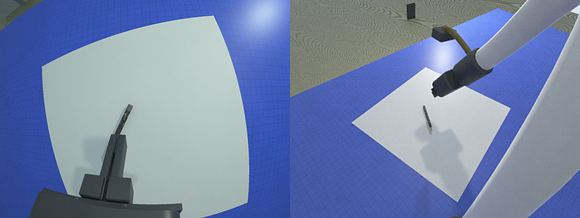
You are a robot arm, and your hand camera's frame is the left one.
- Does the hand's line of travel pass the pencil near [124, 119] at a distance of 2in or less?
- Yes
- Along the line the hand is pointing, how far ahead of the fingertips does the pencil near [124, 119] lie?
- About 7.8cm along the axis.
